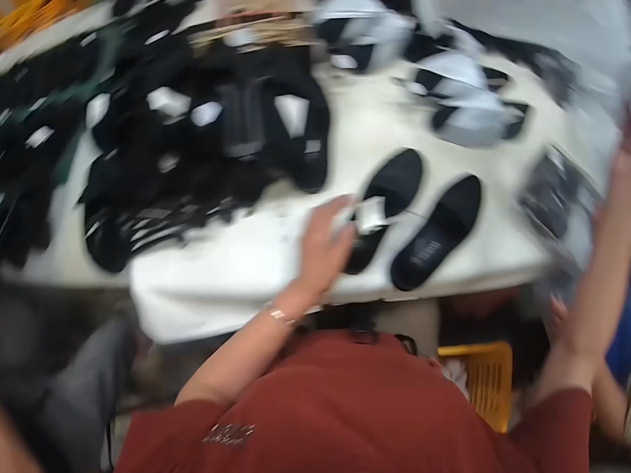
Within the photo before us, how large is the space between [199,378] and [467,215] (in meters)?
0.526

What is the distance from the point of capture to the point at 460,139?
2.022 ft

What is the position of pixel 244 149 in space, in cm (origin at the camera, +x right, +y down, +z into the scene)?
(-11.2, -13.9, 48.4)

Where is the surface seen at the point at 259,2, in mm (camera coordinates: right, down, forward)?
(-136, -646, 689)

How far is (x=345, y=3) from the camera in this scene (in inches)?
23.49

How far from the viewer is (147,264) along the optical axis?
0.499 m

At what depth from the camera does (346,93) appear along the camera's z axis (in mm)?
633

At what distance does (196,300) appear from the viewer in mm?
499

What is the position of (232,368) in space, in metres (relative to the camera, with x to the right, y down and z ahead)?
(-0.109, 0.182, 0.395)

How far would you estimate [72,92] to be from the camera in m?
0.709

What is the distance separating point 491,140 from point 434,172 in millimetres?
177

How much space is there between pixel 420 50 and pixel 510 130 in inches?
11.67

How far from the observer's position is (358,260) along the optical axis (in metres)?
0.524

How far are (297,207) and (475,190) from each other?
34.9 cm

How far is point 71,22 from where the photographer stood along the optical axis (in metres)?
0.943

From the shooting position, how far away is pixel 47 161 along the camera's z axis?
595 mm

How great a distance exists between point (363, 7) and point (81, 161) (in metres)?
0.773

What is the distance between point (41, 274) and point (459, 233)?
3.096 feet
